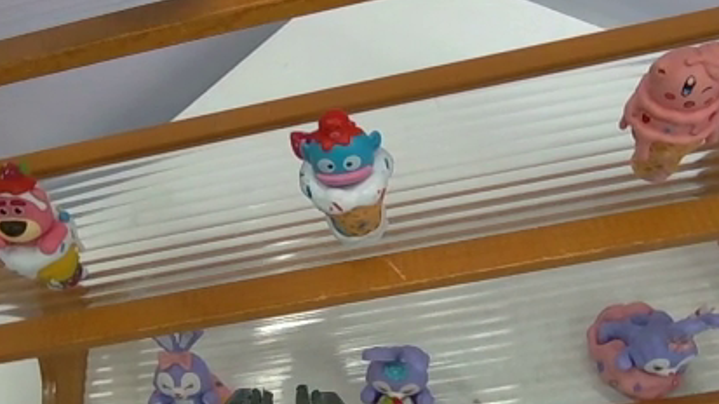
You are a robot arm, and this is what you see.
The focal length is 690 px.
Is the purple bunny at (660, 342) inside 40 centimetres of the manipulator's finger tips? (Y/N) Y
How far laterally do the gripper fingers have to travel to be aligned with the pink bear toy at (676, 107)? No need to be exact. Should be 7 inches right.
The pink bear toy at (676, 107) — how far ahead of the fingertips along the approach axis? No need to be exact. About 6 inches.
